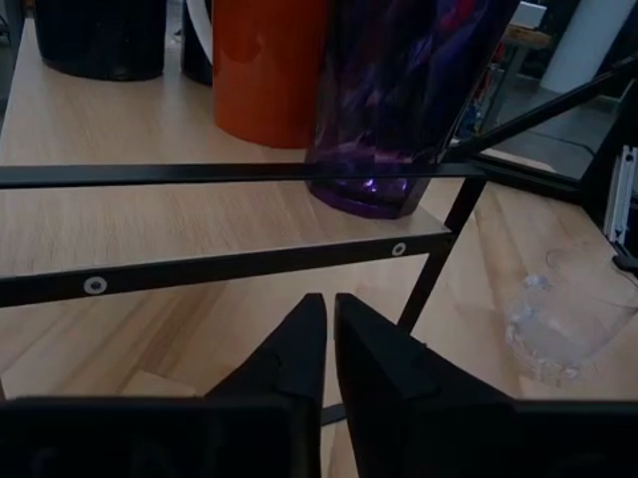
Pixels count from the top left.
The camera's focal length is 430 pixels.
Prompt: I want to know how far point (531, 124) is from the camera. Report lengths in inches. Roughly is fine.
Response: roughly 28 inches

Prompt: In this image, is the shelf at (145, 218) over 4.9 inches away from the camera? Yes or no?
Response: yes

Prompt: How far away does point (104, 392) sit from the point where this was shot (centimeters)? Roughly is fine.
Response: roughly 26 centimeters

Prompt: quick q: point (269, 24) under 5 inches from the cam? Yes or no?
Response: no

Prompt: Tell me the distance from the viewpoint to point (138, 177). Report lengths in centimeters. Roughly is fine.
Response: roughly 13 centimeters

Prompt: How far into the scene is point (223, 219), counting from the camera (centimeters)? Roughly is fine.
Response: roughly 18 centimeters

